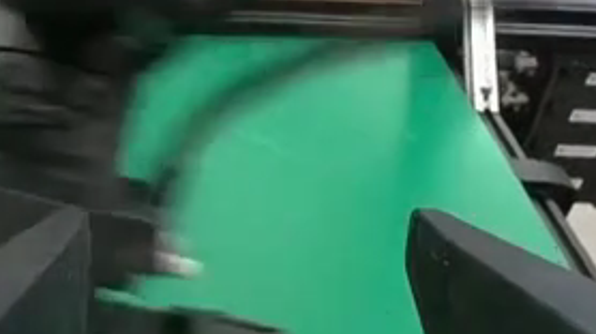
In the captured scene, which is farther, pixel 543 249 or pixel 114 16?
pixel 543 249

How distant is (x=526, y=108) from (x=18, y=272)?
2.420 feet

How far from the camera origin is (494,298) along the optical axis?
0.283ft

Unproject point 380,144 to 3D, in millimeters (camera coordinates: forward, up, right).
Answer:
(546, 18, 60)

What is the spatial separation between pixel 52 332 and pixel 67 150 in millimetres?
111

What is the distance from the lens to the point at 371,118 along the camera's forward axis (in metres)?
0.57

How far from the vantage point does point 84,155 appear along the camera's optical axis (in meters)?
0.19

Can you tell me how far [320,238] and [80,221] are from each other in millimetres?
362

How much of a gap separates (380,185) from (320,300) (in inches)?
4.78

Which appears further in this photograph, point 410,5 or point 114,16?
point 410,5

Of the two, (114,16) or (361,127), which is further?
(361,127)

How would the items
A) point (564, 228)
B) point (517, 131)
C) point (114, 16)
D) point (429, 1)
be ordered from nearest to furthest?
point (114, 16)
point (564, 228)
point (429, 1)
point (517, 131)

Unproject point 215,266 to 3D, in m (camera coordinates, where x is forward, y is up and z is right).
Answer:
(0.422, -0.060, -0.051)

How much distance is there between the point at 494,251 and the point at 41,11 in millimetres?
110

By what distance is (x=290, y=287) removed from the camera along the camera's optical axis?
0.42 meters

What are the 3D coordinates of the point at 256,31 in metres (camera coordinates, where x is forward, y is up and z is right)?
(0.668, 0.132, -0.042)

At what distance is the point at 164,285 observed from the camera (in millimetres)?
403

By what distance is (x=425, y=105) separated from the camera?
0.60m

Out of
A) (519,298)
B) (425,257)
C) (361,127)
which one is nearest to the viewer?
(519,298)

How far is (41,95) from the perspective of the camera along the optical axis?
0.552ft

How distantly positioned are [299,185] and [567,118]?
389 mm

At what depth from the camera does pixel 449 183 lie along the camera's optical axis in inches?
20.41

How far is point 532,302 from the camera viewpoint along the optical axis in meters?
0.08
